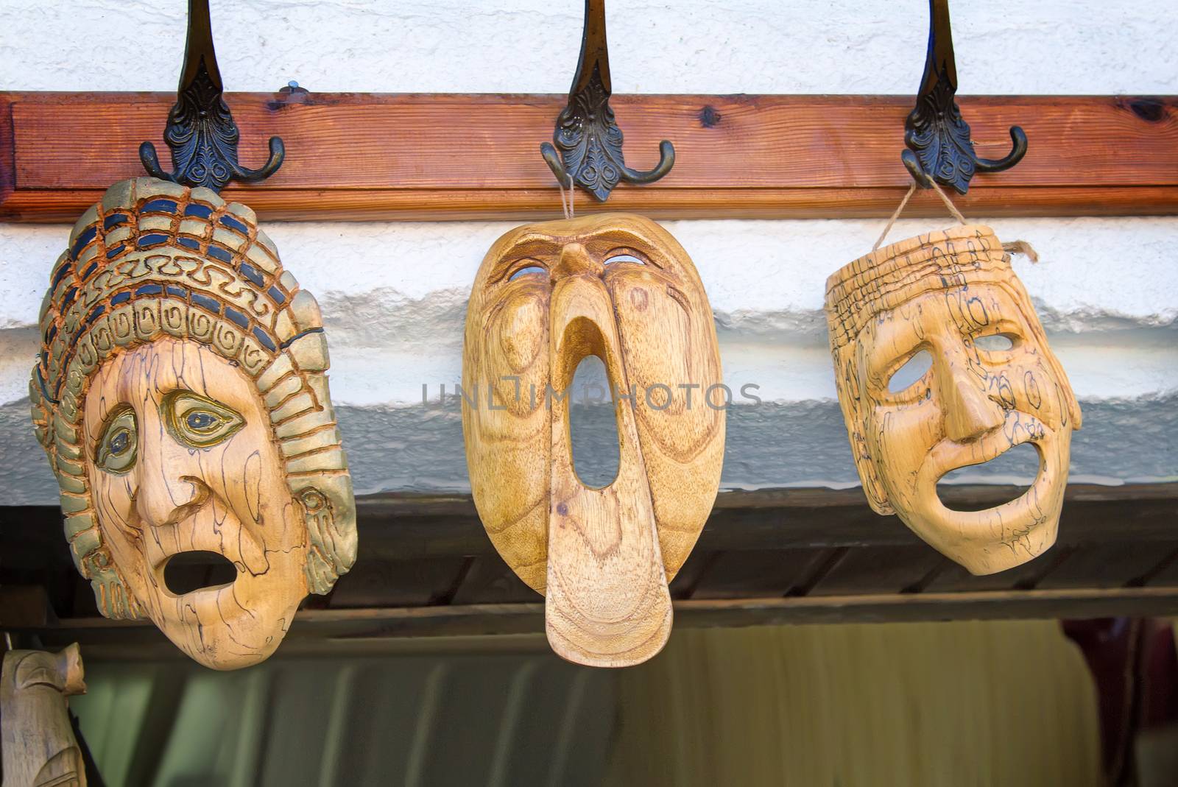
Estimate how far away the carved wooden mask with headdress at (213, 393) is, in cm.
259.1
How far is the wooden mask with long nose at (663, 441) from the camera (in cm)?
261.9
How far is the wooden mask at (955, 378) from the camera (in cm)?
266.8
